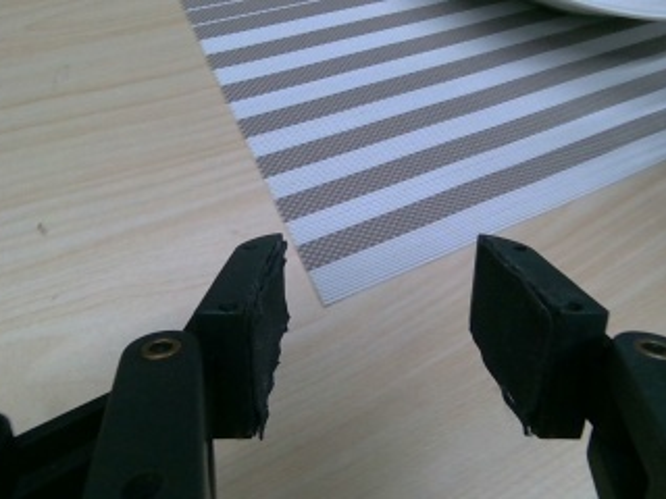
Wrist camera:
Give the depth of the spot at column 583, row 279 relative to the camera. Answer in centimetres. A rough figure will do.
Estimated at 17 cm.
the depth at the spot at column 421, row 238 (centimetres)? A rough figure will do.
Close to 18 cm.
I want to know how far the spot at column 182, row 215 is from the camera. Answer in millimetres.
It's 176 mm away.
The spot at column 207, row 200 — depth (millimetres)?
Looks like 180 mm.
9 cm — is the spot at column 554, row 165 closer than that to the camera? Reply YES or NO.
NO
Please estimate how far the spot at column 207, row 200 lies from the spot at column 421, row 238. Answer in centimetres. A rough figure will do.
Estimated: 9 cm.
